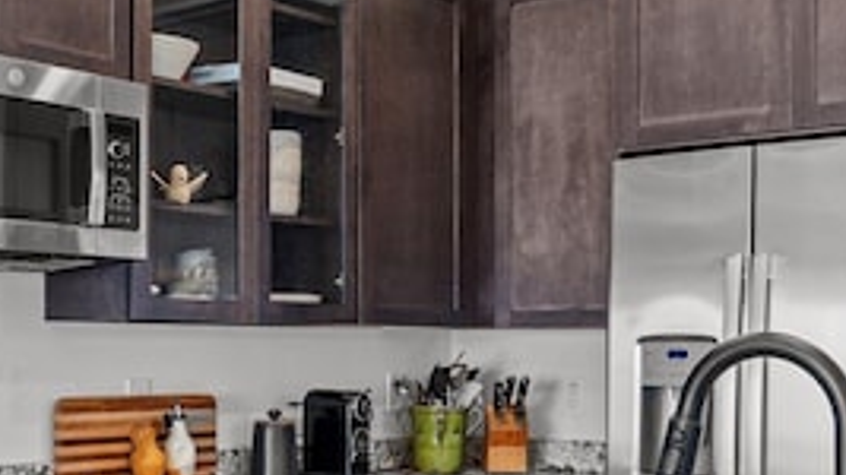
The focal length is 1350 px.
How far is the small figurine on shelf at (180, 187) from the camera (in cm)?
348.0
